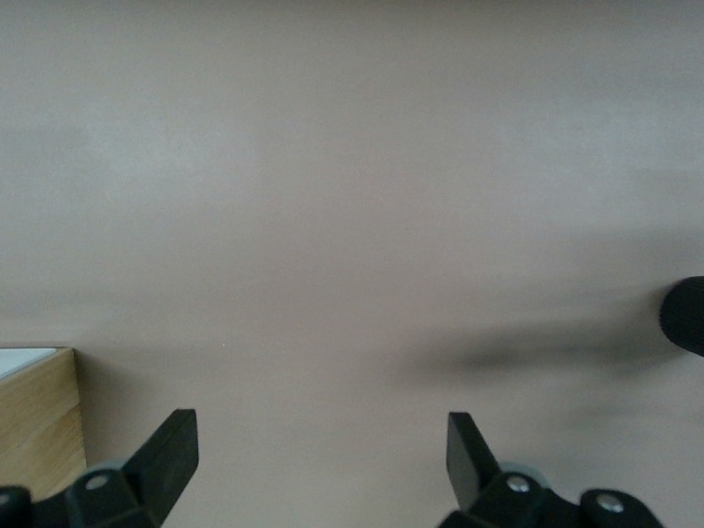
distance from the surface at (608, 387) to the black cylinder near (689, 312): 13.3 centimeters
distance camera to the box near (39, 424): 48.4 centimeters
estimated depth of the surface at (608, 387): 55.2 centimeters
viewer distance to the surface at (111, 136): 50.4 centimeters
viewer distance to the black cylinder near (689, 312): 49.3 centimeters
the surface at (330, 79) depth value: 49.5 centimeters
